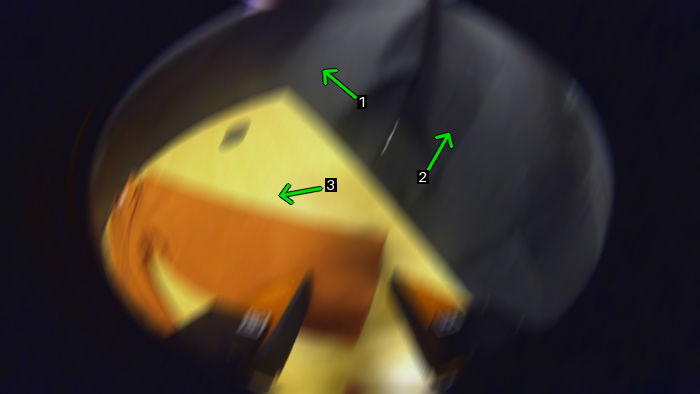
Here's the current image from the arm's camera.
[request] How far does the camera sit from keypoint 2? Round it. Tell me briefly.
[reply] About 44 centimetres from the camera.
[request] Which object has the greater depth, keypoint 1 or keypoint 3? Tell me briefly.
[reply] Keypoint 1, it's more distant.
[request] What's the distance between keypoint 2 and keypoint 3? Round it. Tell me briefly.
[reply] Close to 51 centimetres.
